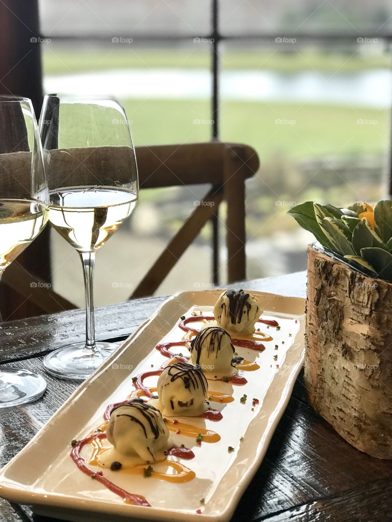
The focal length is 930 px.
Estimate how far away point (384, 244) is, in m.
0.60
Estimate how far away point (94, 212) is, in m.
0.71
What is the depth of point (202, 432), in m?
0.60
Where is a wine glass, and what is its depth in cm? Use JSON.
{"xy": [87, 198], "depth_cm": 70.8}
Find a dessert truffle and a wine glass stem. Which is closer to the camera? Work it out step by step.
Dessert truffle: pixel (135, 435), depth: about 55.2 cm
Wine glass stem: pixel (89, 299), depth: about 73.1 cm
Comparison: 55.2 < 73.1
Closer to the camera: dessert truffle
